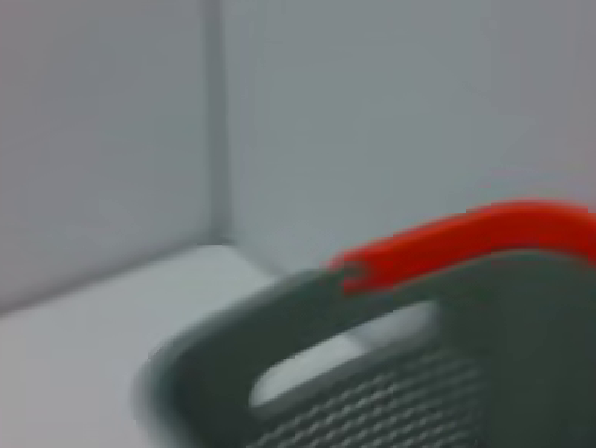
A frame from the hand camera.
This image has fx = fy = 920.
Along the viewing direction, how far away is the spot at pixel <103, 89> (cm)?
about 72.1 cm
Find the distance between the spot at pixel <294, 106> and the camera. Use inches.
about 28.4 in
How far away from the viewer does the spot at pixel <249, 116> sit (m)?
about 0.771 m
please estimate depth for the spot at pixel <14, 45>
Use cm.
about 67.3 cm
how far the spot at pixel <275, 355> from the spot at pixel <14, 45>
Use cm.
about 36.1 cm
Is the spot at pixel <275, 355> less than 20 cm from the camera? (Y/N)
N
